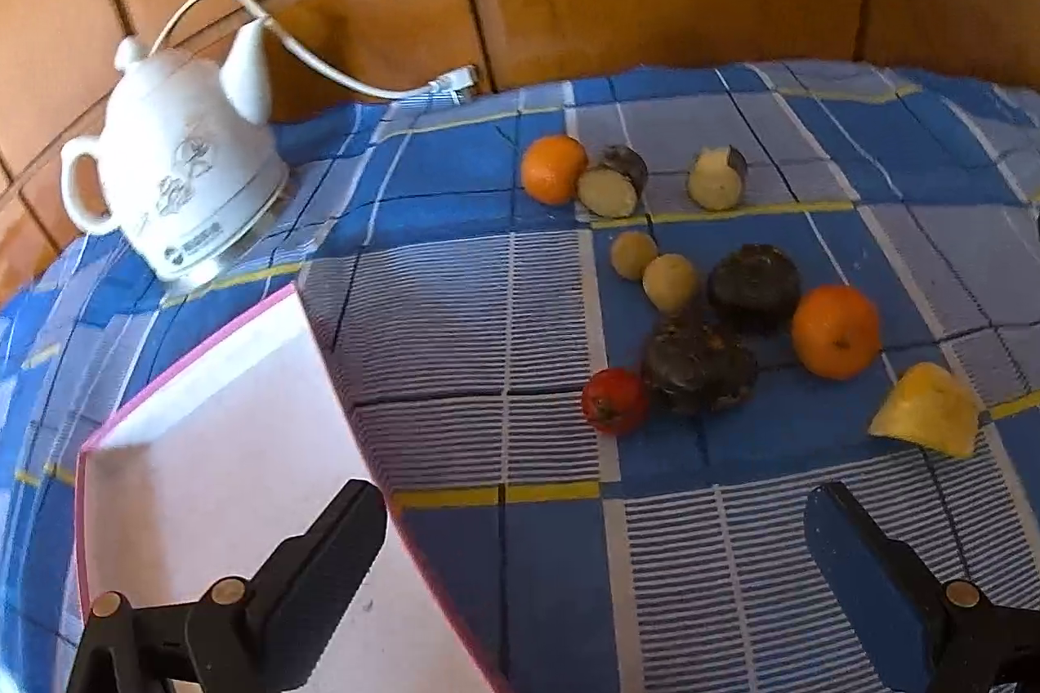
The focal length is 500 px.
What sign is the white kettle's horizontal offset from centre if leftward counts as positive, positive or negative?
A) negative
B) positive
B)

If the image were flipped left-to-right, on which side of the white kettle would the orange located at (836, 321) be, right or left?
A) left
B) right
A)

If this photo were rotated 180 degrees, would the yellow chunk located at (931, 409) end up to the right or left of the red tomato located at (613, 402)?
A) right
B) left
B)

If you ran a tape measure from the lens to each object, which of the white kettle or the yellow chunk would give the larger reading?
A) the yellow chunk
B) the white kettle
B)

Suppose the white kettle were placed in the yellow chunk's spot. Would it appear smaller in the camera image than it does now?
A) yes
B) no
B)

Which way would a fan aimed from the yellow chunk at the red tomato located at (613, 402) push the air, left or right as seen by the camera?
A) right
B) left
B)

